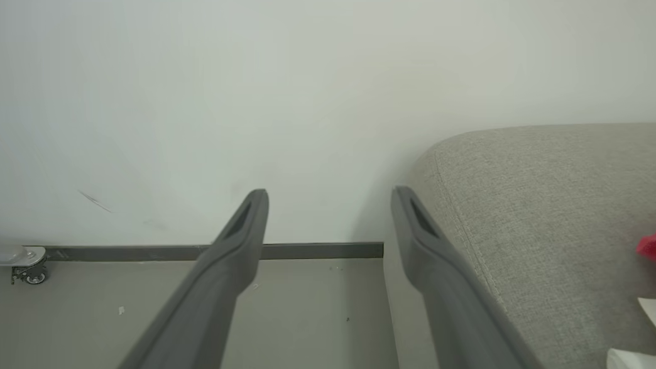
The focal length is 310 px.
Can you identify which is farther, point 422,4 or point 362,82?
point 362,82

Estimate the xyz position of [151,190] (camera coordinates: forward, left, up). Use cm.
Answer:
(52.1, 30.3, -1.0)

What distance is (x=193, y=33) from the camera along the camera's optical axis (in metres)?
0.357

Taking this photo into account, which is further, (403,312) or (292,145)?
(292,145)

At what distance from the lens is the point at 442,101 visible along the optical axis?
415 mm

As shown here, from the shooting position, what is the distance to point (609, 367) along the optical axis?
0.169m

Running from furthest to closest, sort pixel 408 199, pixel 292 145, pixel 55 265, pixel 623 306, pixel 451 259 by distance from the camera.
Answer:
pixel 55 265 > pixel 292 145 > pixel 623 306 > pixel 408 199 > pixel 451 259

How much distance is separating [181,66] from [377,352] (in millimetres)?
518

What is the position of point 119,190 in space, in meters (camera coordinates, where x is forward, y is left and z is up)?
(0.520, 0.362, -0.010)

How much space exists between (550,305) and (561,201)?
9.5 cm

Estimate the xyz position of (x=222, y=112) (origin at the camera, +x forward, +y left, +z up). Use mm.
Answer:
(427, 147, 100)

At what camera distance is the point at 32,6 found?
1.086ft

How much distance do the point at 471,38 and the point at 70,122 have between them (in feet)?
1.808

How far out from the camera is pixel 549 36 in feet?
1.180

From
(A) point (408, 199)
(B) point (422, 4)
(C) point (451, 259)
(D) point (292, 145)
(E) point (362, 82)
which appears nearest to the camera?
(C) point (451, 259)

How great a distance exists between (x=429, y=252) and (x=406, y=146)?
1.310ft

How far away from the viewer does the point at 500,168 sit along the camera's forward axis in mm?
301

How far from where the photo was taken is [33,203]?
53.7cm

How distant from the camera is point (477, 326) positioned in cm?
6.3

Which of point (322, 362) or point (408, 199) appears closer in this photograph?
point (408, 199)

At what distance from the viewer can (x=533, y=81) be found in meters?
0.395

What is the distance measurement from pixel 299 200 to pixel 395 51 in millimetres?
281

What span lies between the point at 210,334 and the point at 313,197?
46.9 centimetres
